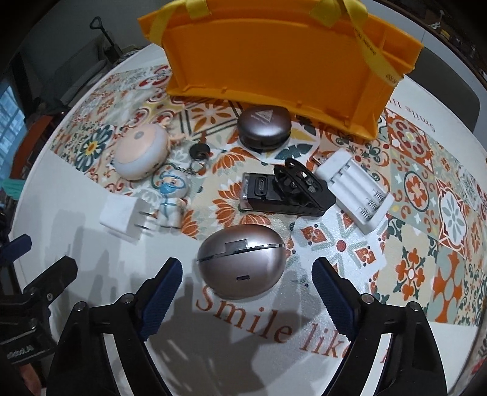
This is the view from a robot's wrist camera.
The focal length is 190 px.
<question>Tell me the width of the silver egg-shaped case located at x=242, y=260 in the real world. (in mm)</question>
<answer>61mm</answer>
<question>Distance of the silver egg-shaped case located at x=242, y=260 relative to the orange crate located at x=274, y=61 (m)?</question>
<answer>0.184m</answer>
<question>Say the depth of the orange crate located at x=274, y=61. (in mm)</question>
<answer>142mm</answer>
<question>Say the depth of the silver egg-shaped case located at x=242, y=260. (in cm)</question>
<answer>11.7cm</answer>
